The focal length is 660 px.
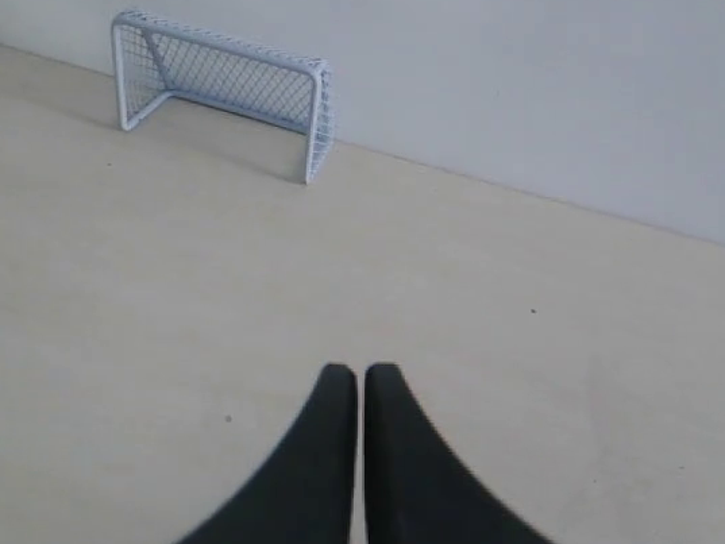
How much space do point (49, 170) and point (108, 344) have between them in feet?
0.703

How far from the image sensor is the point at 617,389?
0.520m

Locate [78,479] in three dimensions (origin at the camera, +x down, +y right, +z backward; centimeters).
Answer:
(12.4, -17.0, -41.3)

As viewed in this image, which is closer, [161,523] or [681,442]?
[161,523]

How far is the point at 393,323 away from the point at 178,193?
0.235m

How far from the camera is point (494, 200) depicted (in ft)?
2.187

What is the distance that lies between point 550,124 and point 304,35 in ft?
0.816

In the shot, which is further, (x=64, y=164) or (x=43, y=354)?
(x=64, y=164)

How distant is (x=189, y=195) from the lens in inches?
23.95

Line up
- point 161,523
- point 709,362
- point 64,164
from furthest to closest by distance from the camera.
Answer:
1. point 64,164
2. point 709,362
3. point 161,523

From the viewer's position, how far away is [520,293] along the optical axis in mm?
578

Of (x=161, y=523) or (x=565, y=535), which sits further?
(x=565, y=535)

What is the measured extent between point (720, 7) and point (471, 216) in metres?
0.267

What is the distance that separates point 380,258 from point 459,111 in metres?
0.173

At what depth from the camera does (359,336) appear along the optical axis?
1.703 feet

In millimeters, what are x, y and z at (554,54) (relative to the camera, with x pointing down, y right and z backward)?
(-190, 168, -573)

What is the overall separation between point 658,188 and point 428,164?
22.4cm

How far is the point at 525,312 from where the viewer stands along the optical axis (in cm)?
56.3

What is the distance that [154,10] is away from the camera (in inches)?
25.85

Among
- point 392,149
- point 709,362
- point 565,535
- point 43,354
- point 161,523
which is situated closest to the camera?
point 161,523

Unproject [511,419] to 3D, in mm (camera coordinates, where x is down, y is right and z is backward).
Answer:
(105, 107, -486)

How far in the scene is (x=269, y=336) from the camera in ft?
1.664

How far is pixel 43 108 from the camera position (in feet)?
2.196
